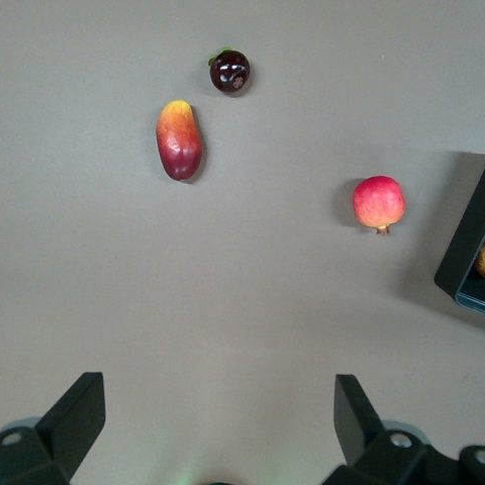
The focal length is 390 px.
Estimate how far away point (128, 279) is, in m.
0.682
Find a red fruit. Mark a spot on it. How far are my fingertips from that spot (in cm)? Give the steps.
Where the fingertips would meet: pixel (219, 394), depth ~ 16.4 cm
Red fruit: pixel (378, 199), depth ~ 56.2 cm
Ahead = object depth - fingertip depth = 56.2 - 16.4 = 39.8 cm
Right of the fingertips ~ 20.4 cm
Down from the fingertips ~ -13.0 cm
Total distance = sqrt(ahead**2 + right**2 + down**2) = sqrt(39.8**2 + 20.4**2 + (-13.0)**2) = 46.6 cm
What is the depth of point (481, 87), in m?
0.594
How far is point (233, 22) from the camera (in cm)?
61.1
